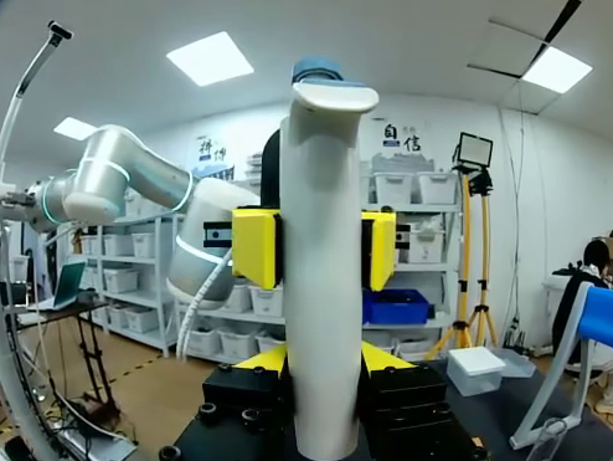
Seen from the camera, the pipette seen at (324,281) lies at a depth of 0.1m.
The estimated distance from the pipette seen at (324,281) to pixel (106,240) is 3.3m.
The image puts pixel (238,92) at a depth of 2.4m.
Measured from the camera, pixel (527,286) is 1.9m away.
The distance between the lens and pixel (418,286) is 2.2m.
